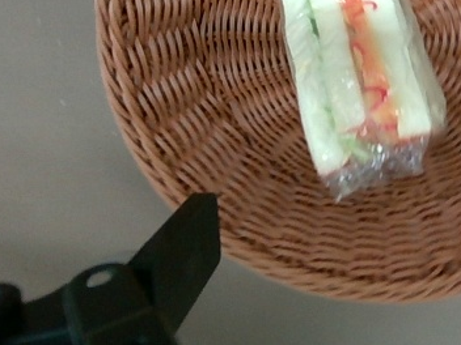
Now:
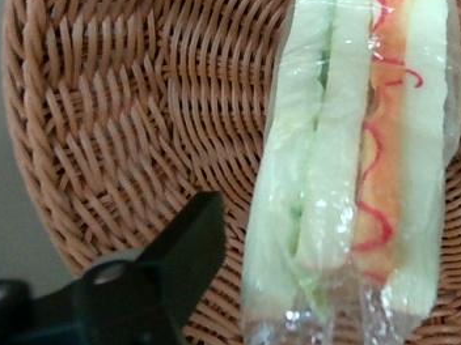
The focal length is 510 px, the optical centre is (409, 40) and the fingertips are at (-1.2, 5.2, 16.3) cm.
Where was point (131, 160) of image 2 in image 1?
[229, 167]
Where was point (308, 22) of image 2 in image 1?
[293, 4]
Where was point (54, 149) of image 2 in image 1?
[176, 174]
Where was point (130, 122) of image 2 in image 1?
[217, 142]
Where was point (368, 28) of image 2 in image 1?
out of view
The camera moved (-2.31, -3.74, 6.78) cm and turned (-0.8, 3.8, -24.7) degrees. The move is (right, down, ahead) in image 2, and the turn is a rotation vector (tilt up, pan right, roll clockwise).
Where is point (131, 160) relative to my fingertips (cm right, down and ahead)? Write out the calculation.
Same point in image 1: (229, 167)
Lens distortion: small
With the camera's turn undone = (229, 167) rotated by (0.8, -3.8, 24.7) degrees = (155, 67)
Parallax in y = 67 − 160 = -93 px
Pixels from centre = 67 − 40 = 27 px
Depth = (focal length × move down − pixels from centre × move ahead) / parallax = (510 × (-3.74) − 27 × 6.78) / (-93) = (-1907.4 − 183.06) / (-93) = -2090.46 / (-93) = 22.5 cm
Right of the camera = (x − centre x) × depth / focal length = (131 − 409) × 22.5 / 510 = -12.3 cm
Down from the camera = (y − centre y) × depth / focal length = (160 − 40) × 22.5 / 510 = 5.3 cm
Offset = (right, down, depth) − fingertips = (-12.3, 5.3, 22.5) − (-1.2, 5.2, 16.3) = (-11.1, 0.1, 6.2) cm
Between the fingers? no
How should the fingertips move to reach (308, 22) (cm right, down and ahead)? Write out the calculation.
Same point in image 1: (293, 4)
Lens distortion: small
With the camera's turn undone = (293, 4) rotated by (0.8, -3.8, 24.7) degrees = (285, -57)
Parallax in y = -57 − 22 = -79 px
Pixels from centre = -57 − 40 = -97 px
Depth = (focal length × move down − pixels from centre × move ahead) / parallax = (510 × (-3.74) − (-97) × 6.78) / (-79) = (-1907.4 − (-657.66)) / (-79) = -1249.74 / (-79) = 15.8 cm
Right of the camera = (x − centre x) × depth / focal length = (308 − 409) × 15.8 / 510 = -3.1 cm
Down from the camera = (y − centre y) × depth / focal length = (22 − 40) × 15.8 / 510 = -0.6 cm
Offset = (right, down, depth) − fingertips = (-3.1, -0.6, 15.8) − (-1.2, 5.2, 16.3) = (-1.9, -5.8, -0.5) cm
Between the fingers? no
